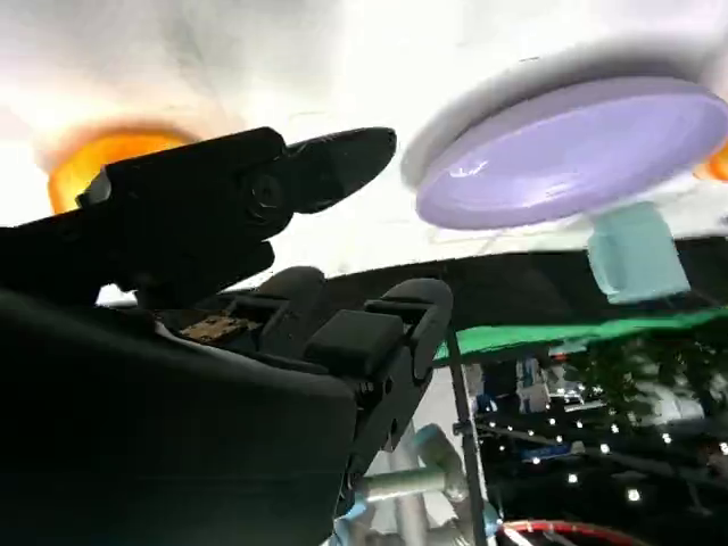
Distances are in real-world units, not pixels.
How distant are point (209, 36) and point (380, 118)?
0.10 m

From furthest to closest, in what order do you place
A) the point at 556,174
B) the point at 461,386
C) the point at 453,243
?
the point at 461,386 → the point at 453,243 → the point at 556,174

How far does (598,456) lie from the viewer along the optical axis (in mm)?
4865

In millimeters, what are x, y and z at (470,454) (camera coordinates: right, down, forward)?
(205, 343, 858)

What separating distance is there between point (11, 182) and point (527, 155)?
325mm

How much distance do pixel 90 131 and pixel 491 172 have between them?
0.840 ft

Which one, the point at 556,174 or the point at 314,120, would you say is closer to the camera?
the point at 314,120

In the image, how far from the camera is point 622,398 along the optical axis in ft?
13.01

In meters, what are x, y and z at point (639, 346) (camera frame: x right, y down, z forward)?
(2.457, 0.620, 3.943)

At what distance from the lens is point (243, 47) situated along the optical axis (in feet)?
0.61

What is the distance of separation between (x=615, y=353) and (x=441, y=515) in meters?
3.06

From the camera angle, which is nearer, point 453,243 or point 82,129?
point 82,129

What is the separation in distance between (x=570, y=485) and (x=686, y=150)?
571.1cm

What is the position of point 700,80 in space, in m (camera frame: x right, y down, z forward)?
(0.193, -0.114, 0.254)

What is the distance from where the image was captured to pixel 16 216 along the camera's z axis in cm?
29.9

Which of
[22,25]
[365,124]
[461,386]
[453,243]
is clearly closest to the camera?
[22,25]

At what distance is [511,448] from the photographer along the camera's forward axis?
17.340 feet

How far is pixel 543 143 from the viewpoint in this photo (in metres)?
0.30

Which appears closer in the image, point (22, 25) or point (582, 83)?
point (22, 25)

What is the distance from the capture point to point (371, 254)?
53.6 centimetres

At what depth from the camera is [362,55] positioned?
200mm

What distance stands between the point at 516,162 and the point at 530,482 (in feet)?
18.96

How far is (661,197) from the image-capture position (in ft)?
1.52
